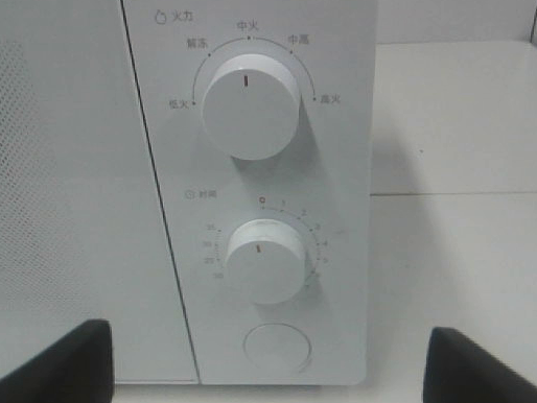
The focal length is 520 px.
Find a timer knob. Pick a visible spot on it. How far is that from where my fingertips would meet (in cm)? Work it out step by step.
Where the fingertips would meet: pixel (275, 360), depth: about 12.0 cm
Timer knob: pixel (265, 257), depth: about 22.6 cm
Ahead = object depth - fingertip depth = 22.6 - 12.0 = 10.6 cm
Right of the fingertips: about -0.4 cm
Down from the fingertips: about -1.7 cm
Straight-line distance = sqrt(ahead^2 + right^2 + down^2) = sqrt(10.6^2 + (-0.4)^2 + (-1.7)^2) = 10.7 cm
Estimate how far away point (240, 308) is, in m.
0.26
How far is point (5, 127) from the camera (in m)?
0.22
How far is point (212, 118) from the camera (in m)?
0.20
